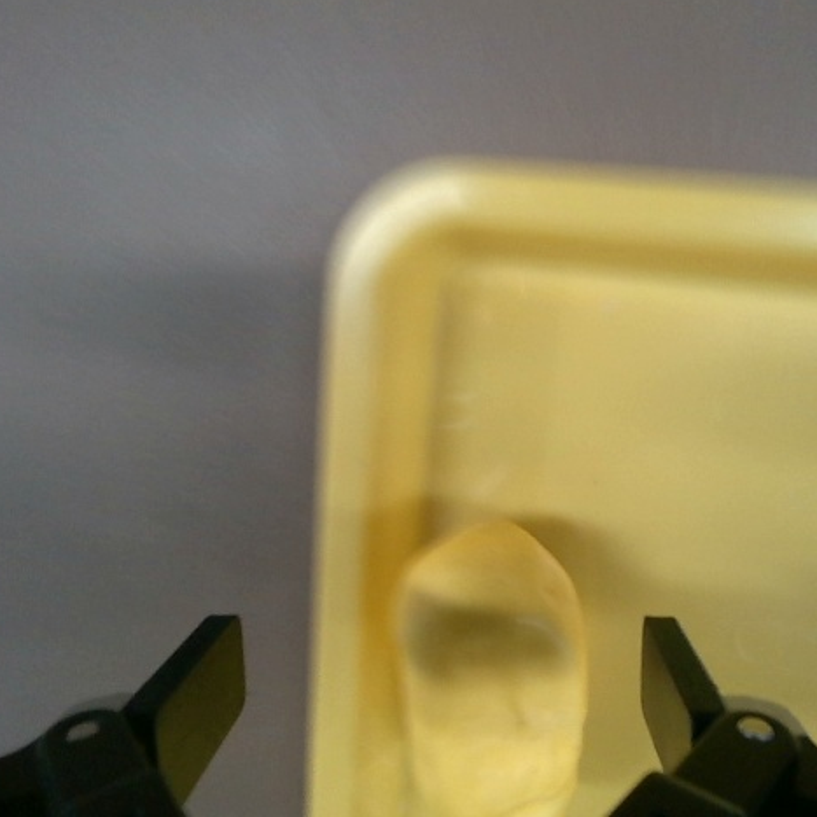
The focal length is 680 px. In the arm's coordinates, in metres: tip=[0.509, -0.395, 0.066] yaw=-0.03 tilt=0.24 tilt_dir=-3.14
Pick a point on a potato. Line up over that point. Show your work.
Potato: pixel (488, 662)
Where the gripper would land: (481, 603)
Offset right in the picture ≈ 0.003 m
Offset up in the picture ≈ -0.018 m
Picture right, in the arm's axes = (cos(yaw), sin(yaw)) = (cos(-0.03), sin(-0.03)) = (1.000, -0.030)
Picture up, in the arm's axes = (-sin(yaw), cos(yaw)) = (0.030, 1.000)
Move = offset right * picture right + offset up * picture up = 0.003 * (1.000, -0.030) + (-0.018) * (0.030, 1.000) = (0.002, -0.018) m
Goal = tip + move = (0.509, -0.395) + (0.002, -0.018) = (0.511, -0.413) m
Distance to move = sqrt(0.002^2 + (-0.018)^2) = 0.018 m
Lined up to begin with (within 0.02 m)? 0.018 < 0.02, so yes
